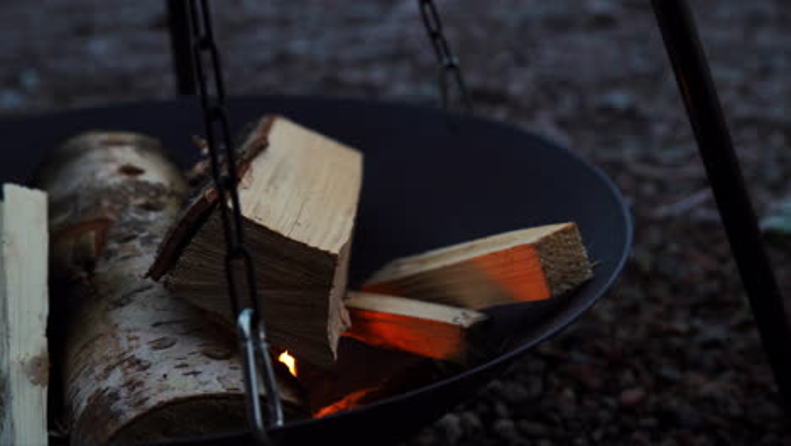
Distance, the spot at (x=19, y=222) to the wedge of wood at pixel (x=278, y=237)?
10.7 inches
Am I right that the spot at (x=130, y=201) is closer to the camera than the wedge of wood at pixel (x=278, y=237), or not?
No
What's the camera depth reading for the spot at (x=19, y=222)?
39.9 inches
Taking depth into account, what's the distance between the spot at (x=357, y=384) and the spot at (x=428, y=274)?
4.8 inches
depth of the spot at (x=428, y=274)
41.3 inches
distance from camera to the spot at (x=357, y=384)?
39.3 inches
